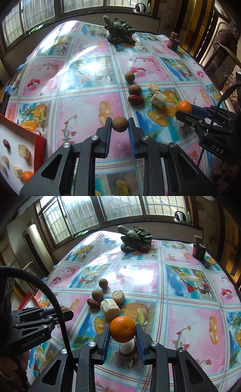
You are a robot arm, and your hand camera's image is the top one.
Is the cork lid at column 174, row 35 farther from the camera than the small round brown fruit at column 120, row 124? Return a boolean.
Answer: True
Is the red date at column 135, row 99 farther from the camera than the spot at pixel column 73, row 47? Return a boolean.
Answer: False
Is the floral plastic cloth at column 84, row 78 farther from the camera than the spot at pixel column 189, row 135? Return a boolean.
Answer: True
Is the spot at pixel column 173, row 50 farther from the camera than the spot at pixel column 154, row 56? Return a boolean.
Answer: True
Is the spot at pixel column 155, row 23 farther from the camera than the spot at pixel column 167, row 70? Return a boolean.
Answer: True
